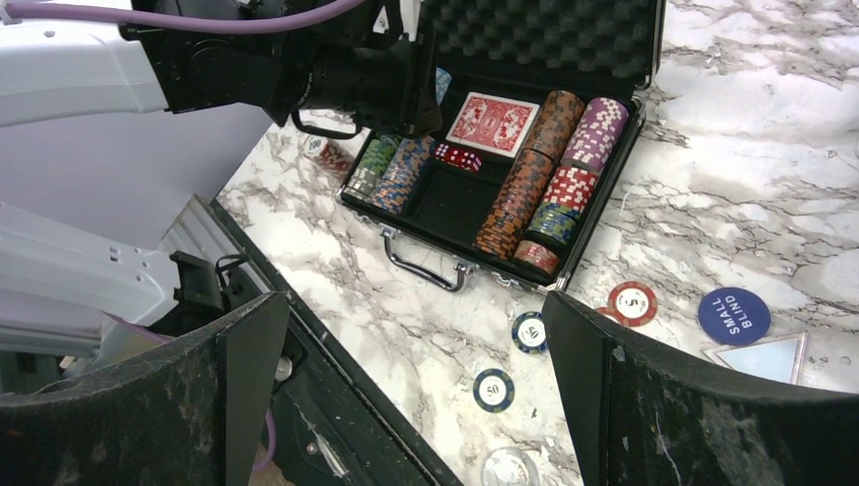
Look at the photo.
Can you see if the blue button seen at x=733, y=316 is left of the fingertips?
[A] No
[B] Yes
[A]

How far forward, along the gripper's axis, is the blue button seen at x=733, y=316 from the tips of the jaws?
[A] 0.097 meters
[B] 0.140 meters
[A]

